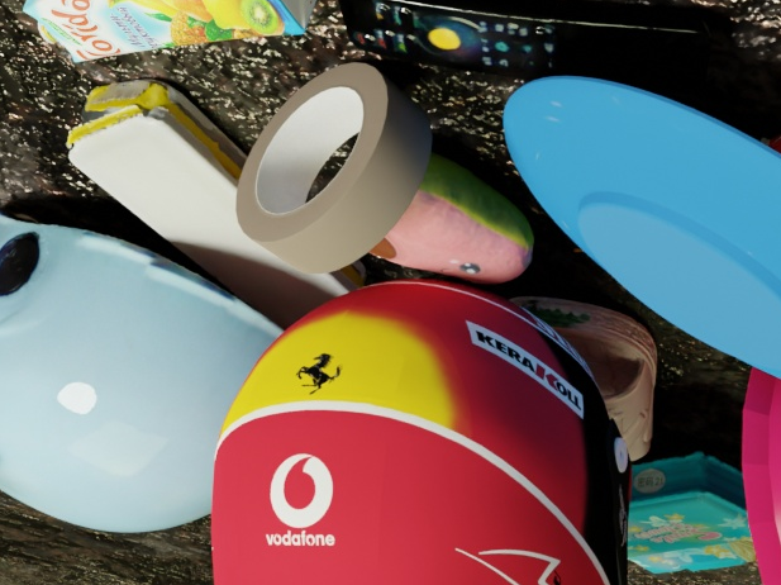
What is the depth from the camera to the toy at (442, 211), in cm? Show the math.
Edges: (411, 201), (524, 272)
Physical size parallel to the image plane: about 6.7 cm
Size in pixels = sqrt((524 - 411)^2 + (272 - 201)^2) = 133 px
Focal length: about 1160 px
Depth = focal length * physical size / size in pixels = 1160 * 6.7 / 133 = 58.4 cm
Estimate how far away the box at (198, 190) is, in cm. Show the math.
Edges: (88, 93), (333, 298)
Physical size parallel to the image plane: about 17.7 cm
Size in pixels = sqrt((333 - 88)^2 + (298 - 93)^2) = 319 px
Depth = focal length * physical size / size in pixels = 1160 * 17.7 / 319 = 64.4 cm
